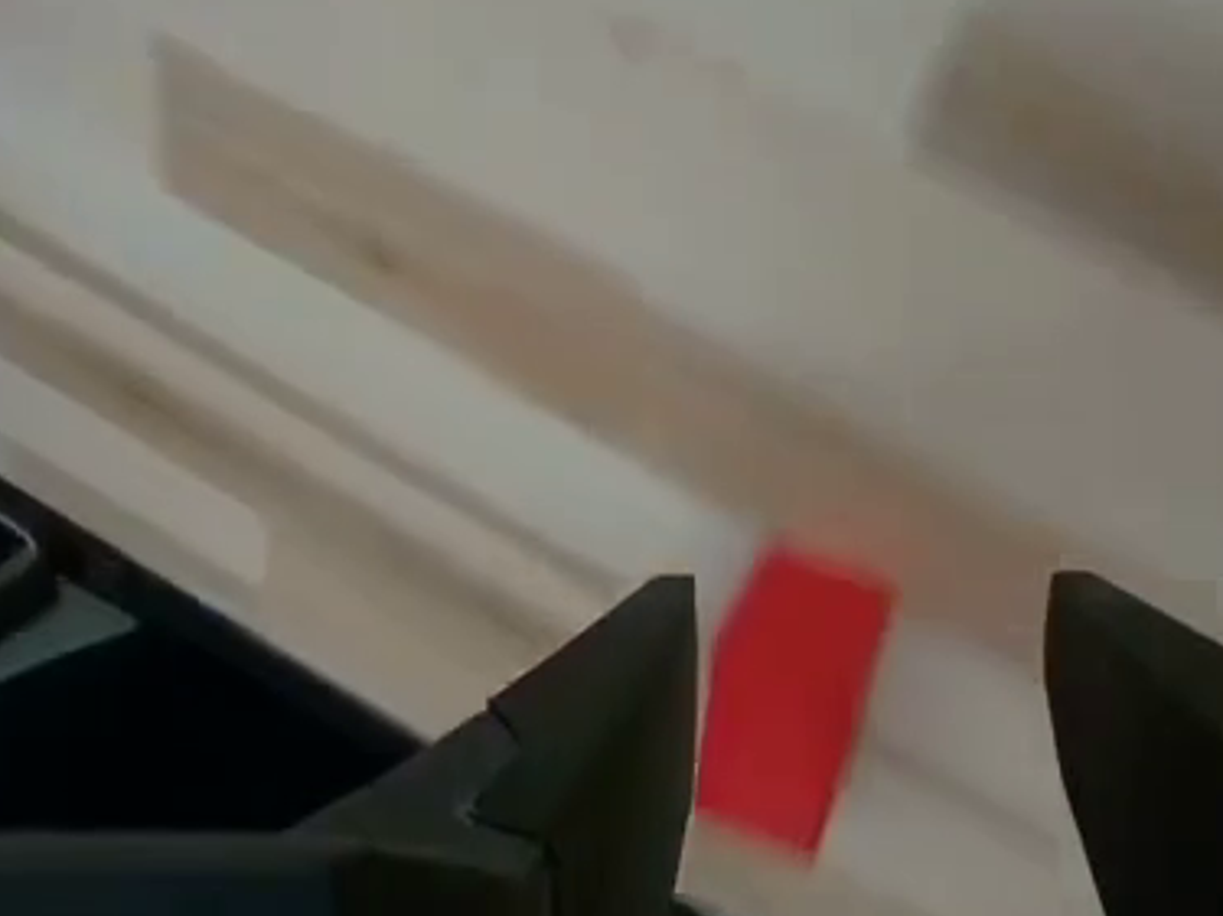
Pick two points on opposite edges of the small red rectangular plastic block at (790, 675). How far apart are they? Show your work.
Actual size ≈ 6.1 cm
Edges: (747, 829), (824, 559)
Size in the image = √((824 − 747)² + (829 − 559)²) = 281 px
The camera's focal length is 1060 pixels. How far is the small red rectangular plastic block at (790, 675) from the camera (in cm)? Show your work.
Depth = focal length × actual size / size in the image = 1060 × 6.1 / 281 = 23.0 cm
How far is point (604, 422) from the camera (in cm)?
23.0
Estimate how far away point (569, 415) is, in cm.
23.3
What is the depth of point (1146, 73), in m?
0.154
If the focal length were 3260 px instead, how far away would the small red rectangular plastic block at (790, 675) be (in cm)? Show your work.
Depth = focal length × actual size / size in the image = 3260 × 6.1 / 281 = 70.8 cm
